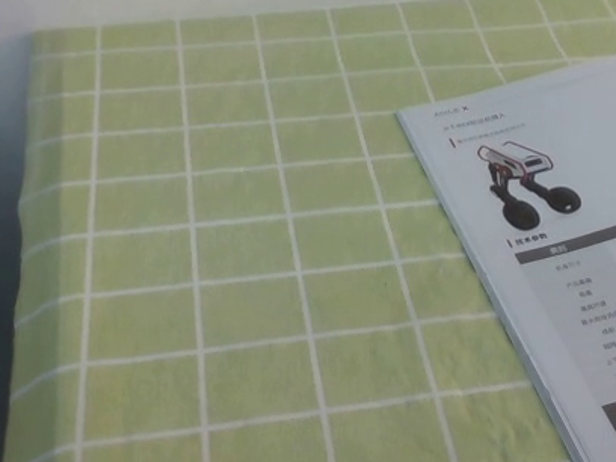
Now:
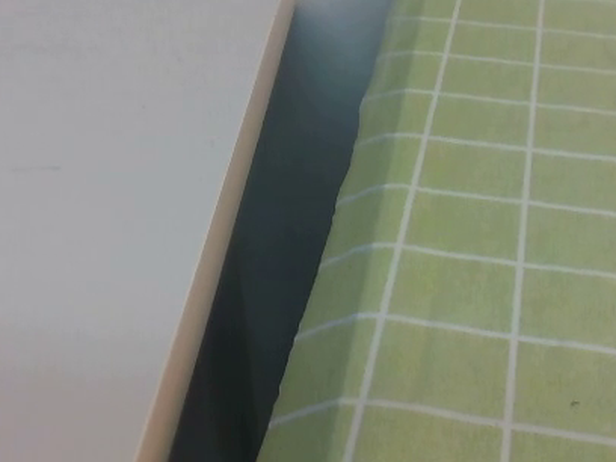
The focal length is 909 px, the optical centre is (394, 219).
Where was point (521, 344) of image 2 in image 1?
[212, 434]
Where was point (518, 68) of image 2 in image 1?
[169, 135]
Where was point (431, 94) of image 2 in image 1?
[87, 184]
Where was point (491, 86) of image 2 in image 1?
[146, 162]
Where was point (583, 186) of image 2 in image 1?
[245, 253]
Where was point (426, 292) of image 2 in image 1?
[117, 406]
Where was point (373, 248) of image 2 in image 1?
[59, 373]
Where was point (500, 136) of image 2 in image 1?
[162, 217]
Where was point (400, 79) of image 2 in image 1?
[54, 172]
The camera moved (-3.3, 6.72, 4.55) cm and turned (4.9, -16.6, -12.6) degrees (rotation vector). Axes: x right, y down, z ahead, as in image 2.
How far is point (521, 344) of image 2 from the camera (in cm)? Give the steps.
Same point in image 1: (212, 434)
Lens distortion: small
With the camera's turn undone = (212, 434) rotated by (-4.9, 16.6, 12.6) degrees = (424, 495)
Disparity in y = 495 − 344 = 151 px
Pixels from centre = 495 − 219 = 276 px
Depth = (focal length × move down − pixels from centre × move ahead) ÷ disparity = (909 × 6.72 − 276 × 4.55) ÷ 151 = (6108.48 − 1255.8) ÷ 151 = 4852.68 ÷ 151 = 32.1 cm
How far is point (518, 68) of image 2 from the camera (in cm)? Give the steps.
Same point in image 1: (169, 135)
Lens distortion: small
With the camera's turn undone = (169, 135) rotated by (-4.9, 16.6, 12.6) degrees = (450, 197)
Disparity in y = 197 − 68 = 129 px
Pixels from centre = 197 − 219 = -22 px
Depth = (focal length × move down − pixels from centre × move ahead) ÷ disparity = (909 × 6.72 − (-22) × 4.55) ÷ 129 = (6108.48 − (-100.1)) ÷ 129 = 6208.58 ÷ 129 = 48.1 cm
